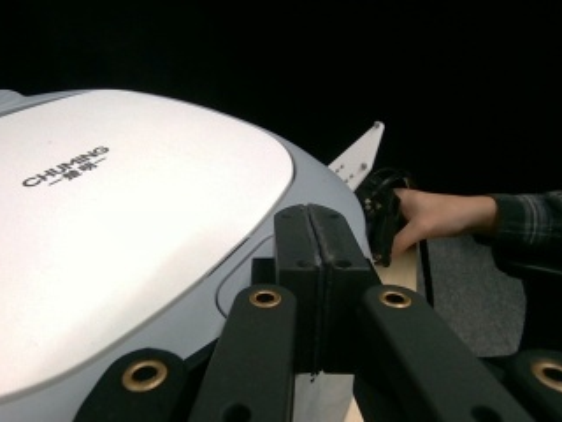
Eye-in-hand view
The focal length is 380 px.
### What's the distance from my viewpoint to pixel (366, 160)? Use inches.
Roughly 15.9 inches from the viewpoint.

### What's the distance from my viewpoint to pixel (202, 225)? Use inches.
5.2 inches.

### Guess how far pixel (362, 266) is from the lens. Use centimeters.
Estimated at 8.1 centimeters.

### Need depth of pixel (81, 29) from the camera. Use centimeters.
Around 72.7 centimeters.

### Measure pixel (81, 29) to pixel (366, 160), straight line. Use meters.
My estimate is 0.650 meters.

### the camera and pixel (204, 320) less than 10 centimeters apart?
Yep.

